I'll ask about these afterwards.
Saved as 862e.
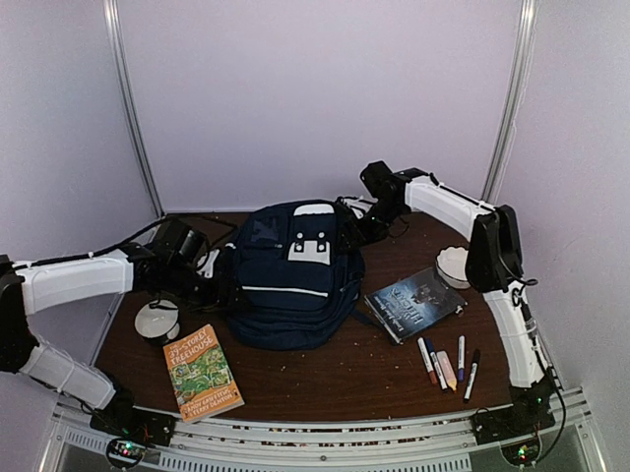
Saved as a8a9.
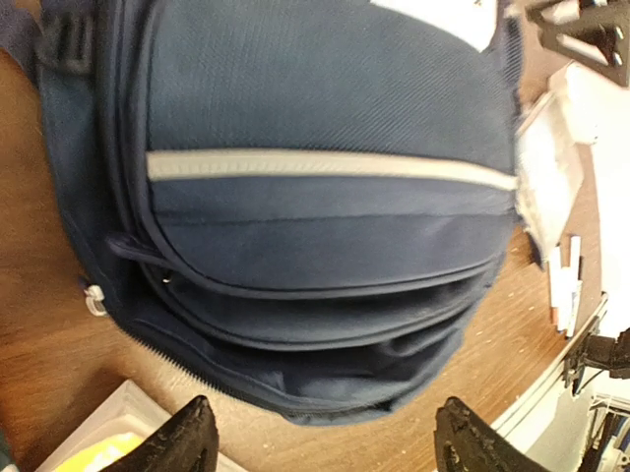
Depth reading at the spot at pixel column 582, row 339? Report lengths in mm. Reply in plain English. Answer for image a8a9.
464 mm or so.

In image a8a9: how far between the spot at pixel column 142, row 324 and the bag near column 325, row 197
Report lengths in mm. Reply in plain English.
They're about 99 mm apart.

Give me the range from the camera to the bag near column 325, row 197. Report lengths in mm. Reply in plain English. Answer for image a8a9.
The bag near column 325, row 197 sits about 135 mm away.

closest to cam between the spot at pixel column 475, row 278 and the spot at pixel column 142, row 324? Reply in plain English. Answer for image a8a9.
the spot at pixel column 142, row 324

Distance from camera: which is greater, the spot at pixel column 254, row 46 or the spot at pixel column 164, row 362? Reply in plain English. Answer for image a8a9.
The spot at pixel column 164, row 362 is the more distant one.

